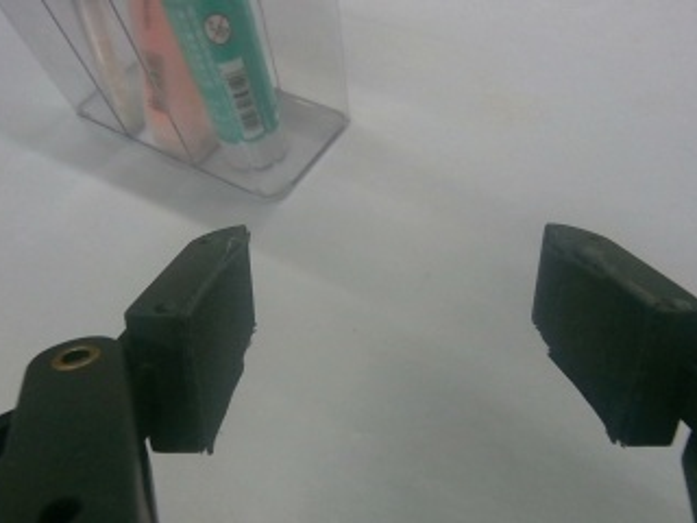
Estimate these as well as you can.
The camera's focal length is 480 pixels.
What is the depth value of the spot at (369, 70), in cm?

23.3 centimeters.

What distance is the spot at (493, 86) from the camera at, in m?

0.220 meters.

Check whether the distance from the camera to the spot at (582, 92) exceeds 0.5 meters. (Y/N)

N.

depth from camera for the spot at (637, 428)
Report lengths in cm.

7.6 centimeters.

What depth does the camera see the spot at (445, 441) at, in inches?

5.3 inches.

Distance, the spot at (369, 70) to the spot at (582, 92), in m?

0.100 meters.

